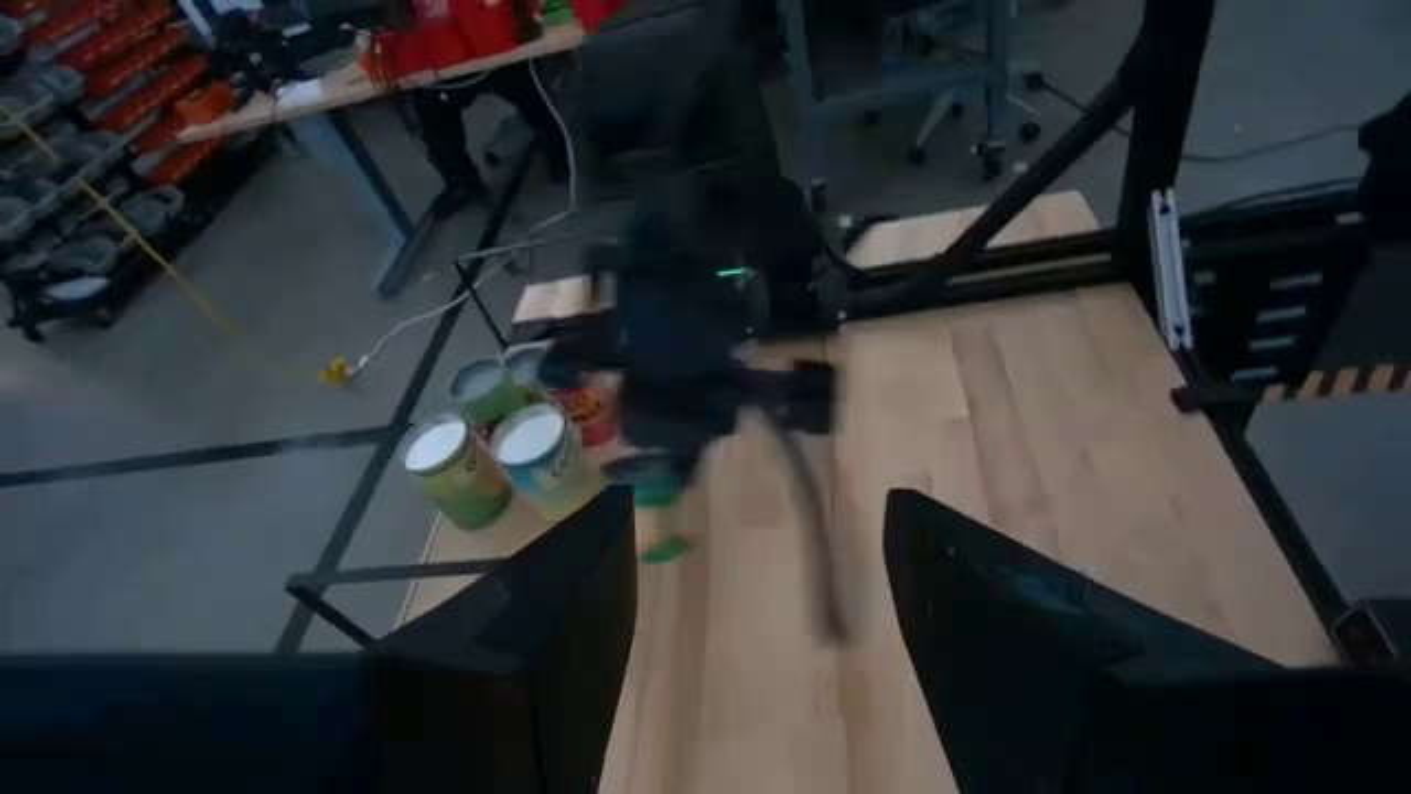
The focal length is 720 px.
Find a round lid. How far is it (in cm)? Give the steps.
Pixel: (437, 442)
Edges: (409, 471), (460, 419)
Size in the image = √((460 - 409)² + (471 - 419)²) = 73 px
Real size ≈ 6.4 cm
Distance = focal length · real size / size in the image = 720 · 6.4 / 73 = 63.1 cm
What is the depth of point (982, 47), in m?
2.297
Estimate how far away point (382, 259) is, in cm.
314.2
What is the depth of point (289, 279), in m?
3.230
